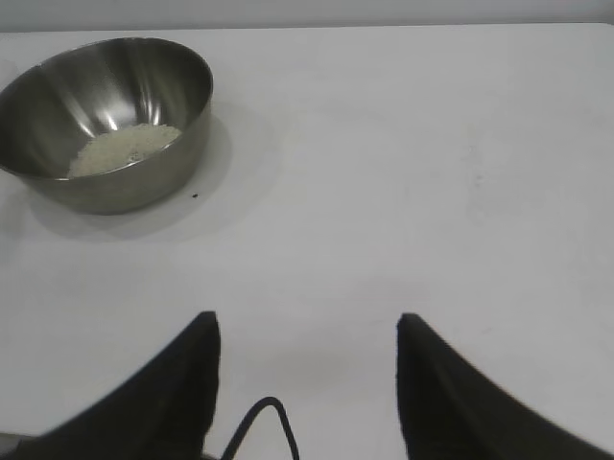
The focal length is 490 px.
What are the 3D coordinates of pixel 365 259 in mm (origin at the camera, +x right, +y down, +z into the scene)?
(43, 32, 387)

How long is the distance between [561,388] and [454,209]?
0.521 feet

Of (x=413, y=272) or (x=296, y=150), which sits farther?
(x=296, y=150)

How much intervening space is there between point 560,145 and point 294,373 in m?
0.32

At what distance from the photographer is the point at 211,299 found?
37.2cm

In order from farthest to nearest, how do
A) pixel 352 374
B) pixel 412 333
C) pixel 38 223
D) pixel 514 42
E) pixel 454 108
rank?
pixel 514 42 > pixel 454 108 > pixel 38 223 > pixel 352 374 > pixel 412 333

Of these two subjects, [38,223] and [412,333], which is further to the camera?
[38,223]

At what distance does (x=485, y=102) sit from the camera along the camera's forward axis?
1.667 feet

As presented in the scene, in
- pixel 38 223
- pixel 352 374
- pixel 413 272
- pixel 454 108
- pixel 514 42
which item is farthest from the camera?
pixel 514 42

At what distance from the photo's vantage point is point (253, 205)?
434 mm

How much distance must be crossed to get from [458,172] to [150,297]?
0.926 feet

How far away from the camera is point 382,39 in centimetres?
60.5

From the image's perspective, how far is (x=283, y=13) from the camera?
2.199 feet

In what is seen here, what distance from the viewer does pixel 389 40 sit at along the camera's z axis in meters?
0.60

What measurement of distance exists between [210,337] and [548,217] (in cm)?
36.4

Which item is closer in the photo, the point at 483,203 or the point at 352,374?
the point at 352,374

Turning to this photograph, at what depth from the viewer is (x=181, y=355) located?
0.319 feet

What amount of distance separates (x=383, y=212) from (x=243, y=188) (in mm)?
130

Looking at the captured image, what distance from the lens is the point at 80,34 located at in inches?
26.64

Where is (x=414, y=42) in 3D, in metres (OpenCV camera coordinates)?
(0.126, -0.213, 0.595)

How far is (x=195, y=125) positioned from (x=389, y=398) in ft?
0.79

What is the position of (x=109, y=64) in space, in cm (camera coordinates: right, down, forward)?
(-19.2, -14.8, 47.5)

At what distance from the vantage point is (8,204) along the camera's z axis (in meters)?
0.46
